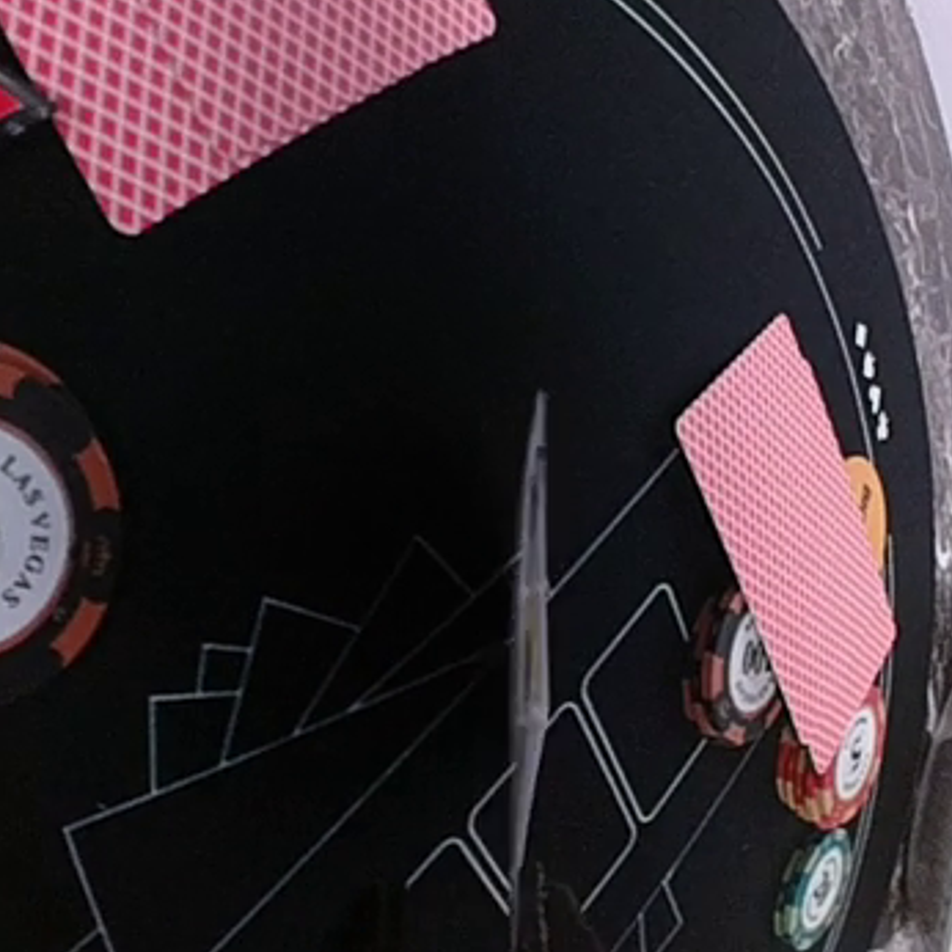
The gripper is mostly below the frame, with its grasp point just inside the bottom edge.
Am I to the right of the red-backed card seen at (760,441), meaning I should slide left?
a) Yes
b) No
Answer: b
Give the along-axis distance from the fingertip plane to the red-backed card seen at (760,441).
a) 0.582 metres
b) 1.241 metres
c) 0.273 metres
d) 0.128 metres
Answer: d
